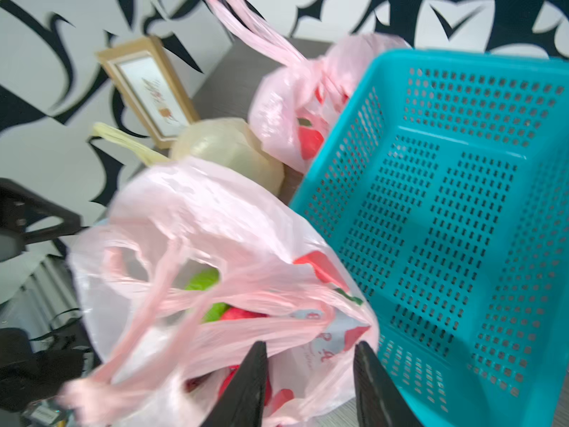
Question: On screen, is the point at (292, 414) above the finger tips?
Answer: No.

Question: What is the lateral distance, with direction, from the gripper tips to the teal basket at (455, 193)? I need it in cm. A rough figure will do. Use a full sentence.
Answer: With respect to the gripper tips, the lateral displacement of the teal basket is 19 centimeters right.

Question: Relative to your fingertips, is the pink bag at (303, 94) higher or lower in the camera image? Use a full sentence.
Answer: The pink bag at (303, 94) is higher in the camera image.

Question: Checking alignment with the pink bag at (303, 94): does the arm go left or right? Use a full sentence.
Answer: Relative to my fingers, the pink bag at (303, 94) is on my left.

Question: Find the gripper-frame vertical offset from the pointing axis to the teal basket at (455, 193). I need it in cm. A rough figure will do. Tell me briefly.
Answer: Move 4 centimeters down.

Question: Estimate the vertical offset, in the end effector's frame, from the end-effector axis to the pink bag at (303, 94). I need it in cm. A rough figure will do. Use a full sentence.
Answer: Relative to where the jaws point in the wrist view, the pink bag at (303, 94) is 8 centimeters up.

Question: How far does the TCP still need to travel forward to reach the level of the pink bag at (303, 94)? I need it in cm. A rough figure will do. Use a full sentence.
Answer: In the gripper's forward direction, the gap from the tips to the pink bag at (303, 94) measures 31 centimeters.

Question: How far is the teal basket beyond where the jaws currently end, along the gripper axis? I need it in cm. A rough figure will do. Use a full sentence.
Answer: For the fingertips to be even with the teal basket, the arm must advance 25 centimeters.

